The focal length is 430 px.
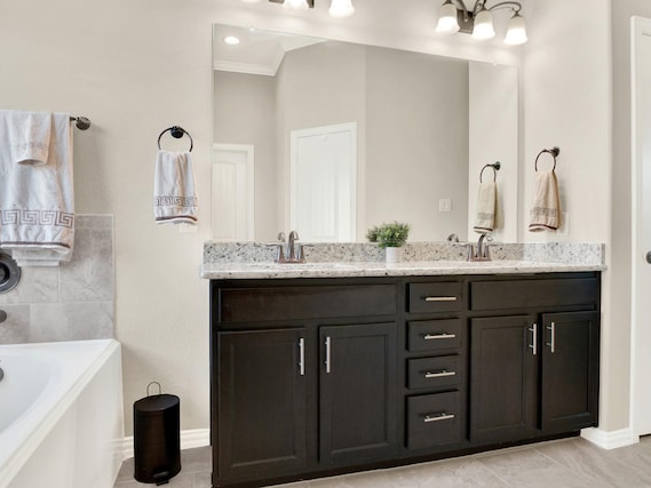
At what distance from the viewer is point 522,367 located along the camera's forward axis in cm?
209

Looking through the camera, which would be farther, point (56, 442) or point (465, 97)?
point (465, 97)

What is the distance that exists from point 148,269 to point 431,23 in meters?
2.15

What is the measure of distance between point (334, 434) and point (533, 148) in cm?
207

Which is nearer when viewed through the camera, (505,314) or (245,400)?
(245,400)

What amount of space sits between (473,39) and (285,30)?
46.8 inches

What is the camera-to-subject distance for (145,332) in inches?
84.8

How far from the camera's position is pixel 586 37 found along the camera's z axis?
7.48 feet

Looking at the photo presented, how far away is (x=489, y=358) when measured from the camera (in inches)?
80.1

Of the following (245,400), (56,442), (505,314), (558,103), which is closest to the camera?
(56,442)

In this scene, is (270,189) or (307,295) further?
(270,189)

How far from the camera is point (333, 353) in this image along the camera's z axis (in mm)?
1824

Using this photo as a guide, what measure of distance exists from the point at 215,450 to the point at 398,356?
2.75 ft

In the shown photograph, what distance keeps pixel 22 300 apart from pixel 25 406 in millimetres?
512

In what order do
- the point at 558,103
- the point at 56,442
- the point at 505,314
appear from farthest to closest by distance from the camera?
1. the point at 558,103
2. the point at 505,314
3. the point at 56,442

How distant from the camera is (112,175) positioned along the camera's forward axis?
211 centimetres

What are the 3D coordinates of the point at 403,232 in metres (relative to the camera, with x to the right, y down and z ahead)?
(0.44, -0.06, 2.43)

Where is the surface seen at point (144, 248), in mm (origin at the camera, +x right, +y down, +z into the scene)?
(-883, 23, 2144)

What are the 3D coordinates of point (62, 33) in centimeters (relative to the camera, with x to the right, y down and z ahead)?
(-122, -98, 205)

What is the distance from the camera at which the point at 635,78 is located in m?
2.20

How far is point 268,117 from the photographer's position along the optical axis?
7.78ft

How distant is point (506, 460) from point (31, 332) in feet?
7.55

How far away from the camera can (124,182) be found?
2.12 metres
